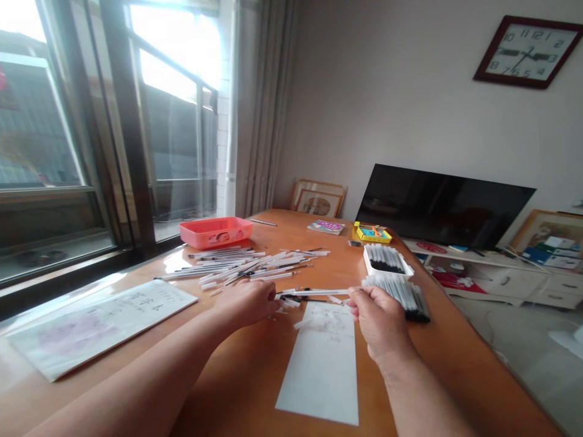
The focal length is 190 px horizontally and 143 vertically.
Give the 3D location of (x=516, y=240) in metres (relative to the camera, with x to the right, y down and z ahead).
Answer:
(2.296, 0.292, 1.618)

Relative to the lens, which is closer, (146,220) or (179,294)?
(179,294)

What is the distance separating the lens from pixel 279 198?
180.1 cm

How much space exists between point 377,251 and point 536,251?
248.0cm

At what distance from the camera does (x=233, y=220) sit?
814mm

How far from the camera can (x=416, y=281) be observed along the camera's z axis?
532 millimetres

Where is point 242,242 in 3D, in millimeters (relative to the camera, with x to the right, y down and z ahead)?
(-167, 117, 728)

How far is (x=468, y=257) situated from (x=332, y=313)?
1.803 metres

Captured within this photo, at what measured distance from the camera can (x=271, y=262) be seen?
583 mm

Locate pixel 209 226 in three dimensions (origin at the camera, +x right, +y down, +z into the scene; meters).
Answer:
(-0.292, 0.043, 0.778)

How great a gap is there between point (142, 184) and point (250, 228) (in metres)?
0.525

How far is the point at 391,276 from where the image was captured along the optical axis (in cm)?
48.1

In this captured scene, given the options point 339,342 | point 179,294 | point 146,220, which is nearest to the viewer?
point 339,342

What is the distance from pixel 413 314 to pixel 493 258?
1880 mm

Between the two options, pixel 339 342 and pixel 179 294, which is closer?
pixel 339 342

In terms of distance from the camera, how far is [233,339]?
0.330 m

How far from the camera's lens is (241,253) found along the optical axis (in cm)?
63.4

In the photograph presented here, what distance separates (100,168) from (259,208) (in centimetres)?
78.4

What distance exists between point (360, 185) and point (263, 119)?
928 mm

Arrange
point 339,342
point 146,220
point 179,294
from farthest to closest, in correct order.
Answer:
point 146,220
point 179,294
point 339,342

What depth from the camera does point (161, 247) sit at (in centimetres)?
110.7

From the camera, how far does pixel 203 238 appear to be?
634 mm
